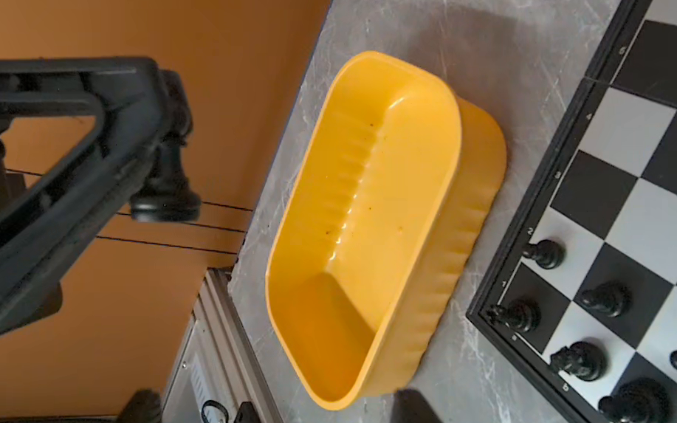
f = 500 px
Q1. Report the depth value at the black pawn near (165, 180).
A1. Close to 10.5cm.

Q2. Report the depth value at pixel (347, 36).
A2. Close to 53.9cm.

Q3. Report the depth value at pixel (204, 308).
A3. Close to 75.2cm.

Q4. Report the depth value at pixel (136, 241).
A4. Close to 68.9cm.

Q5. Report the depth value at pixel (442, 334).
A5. Close to 39.6cm.

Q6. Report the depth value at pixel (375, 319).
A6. Close to 45.4cm.

